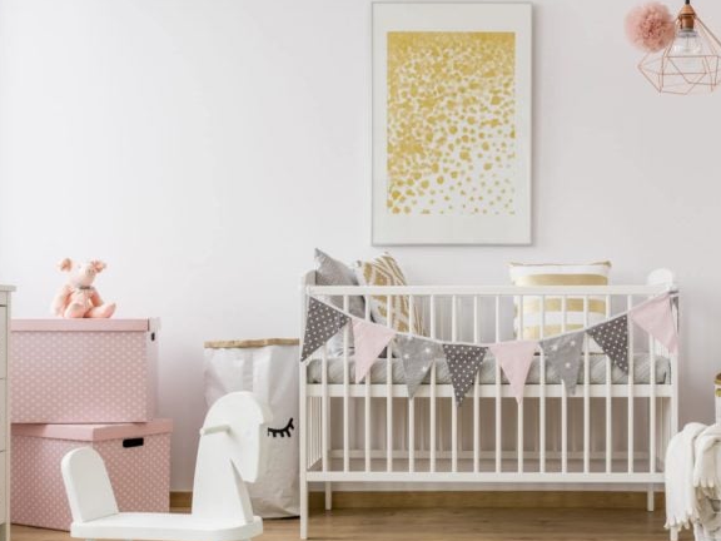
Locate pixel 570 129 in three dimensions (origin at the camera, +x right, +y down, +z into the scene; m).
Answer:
(0.72, -0.48, 3.24)

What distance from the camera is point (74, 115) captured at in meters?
3.47

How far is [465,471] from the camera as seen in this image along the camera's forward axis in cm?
285

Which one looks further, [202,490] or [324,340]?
[324,340]

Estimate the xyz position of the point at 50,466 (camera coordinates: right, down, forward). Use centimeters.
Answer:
(-93, 59, 297)

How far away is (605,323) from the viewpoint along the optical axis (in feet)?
8.64

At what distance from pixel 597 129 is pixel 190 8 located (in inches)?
57.5

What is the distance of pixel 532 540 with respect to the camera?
2.64 meters

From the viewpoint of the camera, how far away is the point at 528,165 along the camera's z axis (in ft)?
10.6

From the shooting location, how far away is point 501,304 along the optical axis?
3.24 meters

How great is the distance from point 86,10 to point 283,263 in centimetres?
111

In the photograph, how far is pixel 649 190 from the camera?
126 inches

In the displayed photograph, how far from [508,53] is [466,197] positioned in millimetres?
507

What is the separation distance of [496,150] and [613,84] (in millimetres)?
462

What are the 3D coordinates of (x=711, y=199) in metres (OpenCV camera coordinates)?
(1.19, -0.24, 3.16)

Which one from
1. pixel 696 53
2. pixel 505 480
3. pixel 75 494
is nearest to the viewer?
pixel 75 494

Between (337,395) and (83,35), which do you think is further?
(83,35)

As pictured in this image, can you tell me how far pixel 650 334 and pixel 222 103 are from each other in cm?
168

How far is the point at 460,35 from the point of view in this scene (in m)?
3.27

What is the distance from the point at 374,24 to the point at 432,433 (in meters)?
1.45

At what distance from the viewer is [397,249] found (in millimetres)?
3296

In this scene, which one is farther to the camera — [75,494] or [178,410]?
[178,410]

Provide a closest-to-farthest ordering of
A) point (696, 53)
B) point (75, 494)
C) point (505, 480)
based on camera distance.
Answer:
point (75, 494) → point (505, 480) → point (696, 53)
